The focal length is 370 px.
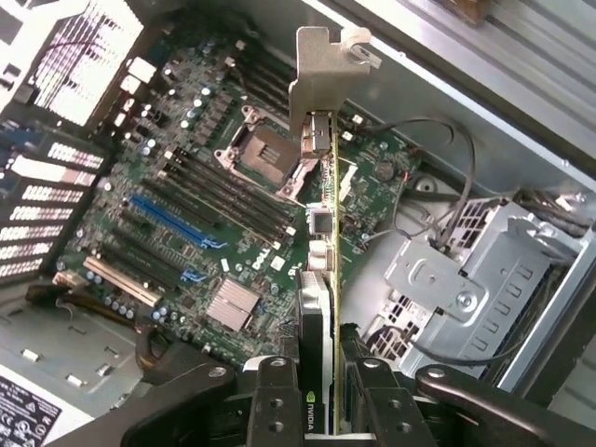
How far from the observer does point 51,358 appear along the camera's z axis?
286mm

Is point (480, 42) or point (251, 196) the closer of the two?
point (251, 196)

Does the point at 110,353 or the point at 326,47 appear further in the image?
the point at 110,353

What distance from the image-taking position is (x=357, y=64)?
0.113 meters

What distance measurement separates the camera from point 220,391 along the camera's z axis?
9.4cm

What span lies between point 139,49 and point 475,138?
1.082 ft

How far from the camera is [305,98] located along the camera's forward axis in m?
0.128

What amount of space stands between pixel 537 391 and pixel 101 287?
1.347ft

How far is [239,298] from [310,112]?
0.289 m

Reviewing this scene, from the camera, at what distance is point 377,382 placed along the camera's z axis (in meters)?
0.097

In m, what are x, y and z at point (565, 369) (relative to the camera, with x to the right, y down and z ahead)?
(0.193, 0.102, 0.260)

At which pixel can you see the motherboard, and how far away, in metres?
[187,178], 0.390 metres

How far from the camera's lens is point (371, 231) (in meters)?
0.401

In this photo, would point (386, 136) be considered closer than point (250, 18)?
No

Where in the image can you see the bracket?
[312,78]

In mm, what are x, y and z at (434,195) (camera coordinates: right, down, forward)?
(155, -37, 413)

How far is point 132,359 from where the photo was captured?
1.132 feet

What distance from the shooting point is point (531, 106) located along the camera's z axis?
0.430 m

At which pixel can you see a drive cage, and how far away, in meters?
[484,270], 0.325 meters

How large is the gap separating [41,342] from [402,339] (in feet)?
1.032

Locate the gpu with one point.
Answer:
[318,280]
